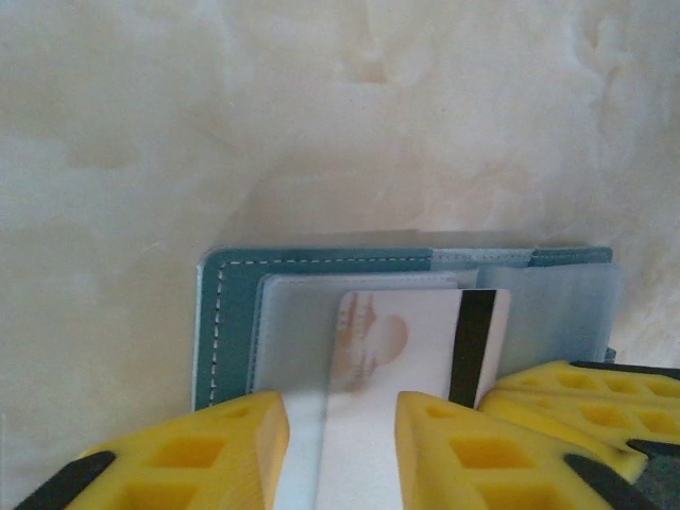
In the frame, the white card near (414, 330) relative to the card holder near (228, 320) is on the right.
The vertical direction in the image that takes the gripper away from the white card near (414, 330) is down.
